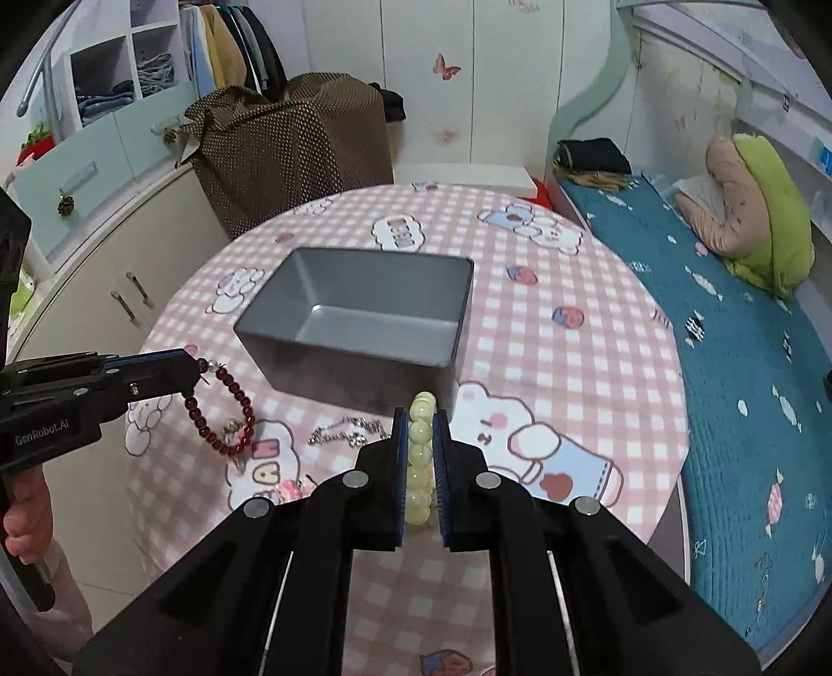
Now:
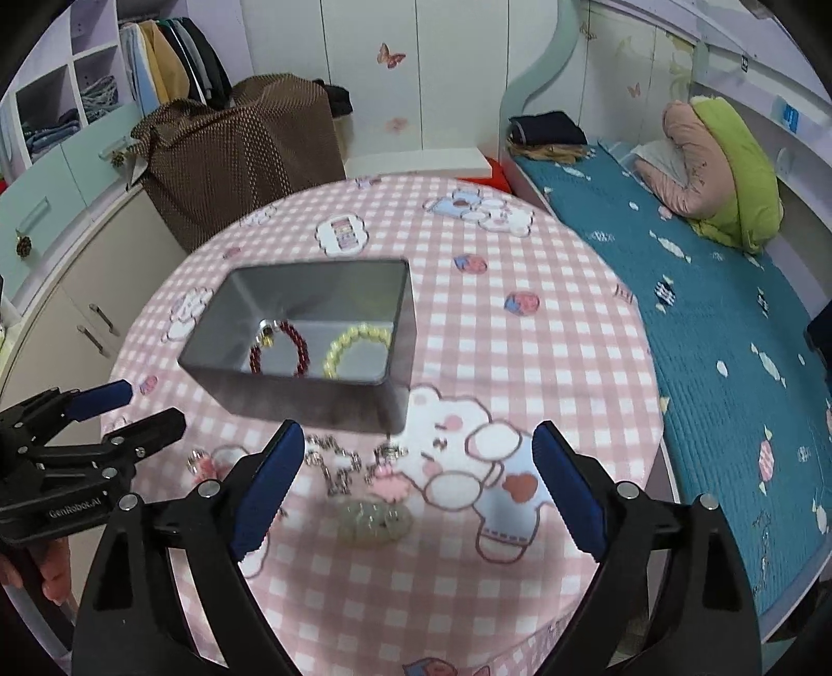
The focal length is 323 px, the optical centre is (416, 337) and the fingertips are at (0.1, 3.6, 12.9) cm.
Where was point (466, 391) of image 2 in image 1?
[513, 392]
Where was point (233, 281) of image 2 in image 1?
[295, 259]
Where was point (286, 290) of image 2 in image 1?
[345, 276]
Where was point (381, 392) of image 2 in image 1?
[442, 378]
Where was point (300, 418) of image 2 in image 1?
[348, 401]
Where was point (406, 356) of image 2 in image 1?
[461, 352]
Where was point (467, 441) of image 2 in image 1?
[510, 439]
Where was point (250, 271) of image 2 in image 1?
[313, 252]
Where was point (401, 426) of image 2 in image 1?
[449, 418]
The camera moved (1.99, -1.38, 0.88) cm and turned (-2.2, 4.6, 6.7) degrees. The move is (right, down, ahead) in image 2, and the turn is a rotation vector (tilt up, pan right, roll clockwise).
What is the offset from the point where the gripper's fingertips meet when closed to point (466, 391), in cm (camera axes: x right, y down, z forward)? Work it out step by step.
Same point in image 1: (513, 392)
Lens distortion: too large to triangulate
Estimated depth ~ 21.7 cm
Right of the camera ~ 3.5 cm
Down from the camera ~ 3.7 cm
From the fingertips = (right, down, depth) - fingertips = (3.5, 3.7, 21.7) - (0.1, 3.6, 12.9) = (3.4, 0.1, 8.8) cm
Would closing now pinch that exact spot? no
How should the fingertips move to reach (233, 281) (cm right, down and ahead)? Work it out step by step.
Same point in image 1: (295, 259)
Lens distortion: too large to triangulate
Estimated depth ~ 22.3 cm
Right of the camera ~ -14.4 cm
Down from the camera ~ -4.5 cm
From the fingertips = (right, down, depth) - fingertips = (-14.4, -4.5, 22.3) - (0.1, 3.6, 12.9) = (-14.5, -8.1, 9.4) cm
Would closing now pinch that exact spot? no
